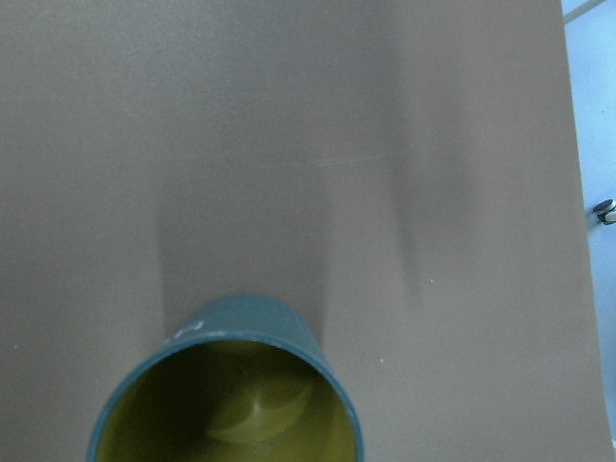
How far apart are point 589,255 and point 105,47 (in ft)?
0.872

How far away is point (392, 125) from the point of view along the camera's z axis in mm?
240

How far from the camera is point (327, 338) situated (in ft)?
0.792

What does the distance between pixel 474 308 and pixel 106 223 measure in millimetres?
188

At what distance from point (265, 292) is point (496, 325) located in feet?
0.395

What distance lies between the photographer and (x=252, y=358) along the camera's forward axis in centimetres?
23.8

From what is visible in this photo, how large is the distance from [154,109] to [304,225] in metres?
0.091

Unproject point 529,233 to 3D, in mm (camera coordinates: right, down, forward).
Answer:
(115, 1, 247)

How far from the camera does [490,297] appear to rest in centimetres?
24.7

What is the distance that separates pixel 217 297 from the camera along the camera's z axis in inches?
9.32

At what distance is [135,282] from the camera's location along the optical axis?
0.767 feet

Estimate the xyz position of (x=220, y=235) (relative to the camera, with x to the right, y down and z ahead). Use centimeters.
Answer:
(-4.3, 0.2, 23.6)

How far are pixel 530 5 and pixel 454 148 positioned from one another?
0.084 meters

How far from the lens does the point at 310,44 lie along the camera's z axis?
0.235 metres

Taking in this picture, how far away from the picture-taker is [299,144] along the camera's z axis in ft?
0.777

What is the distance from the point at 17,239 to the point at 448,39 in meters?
0.231

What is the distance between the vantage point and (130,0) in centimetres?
22.9

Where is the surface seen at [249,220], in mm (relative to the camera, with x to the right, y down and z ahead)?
(-29, -5, 236)
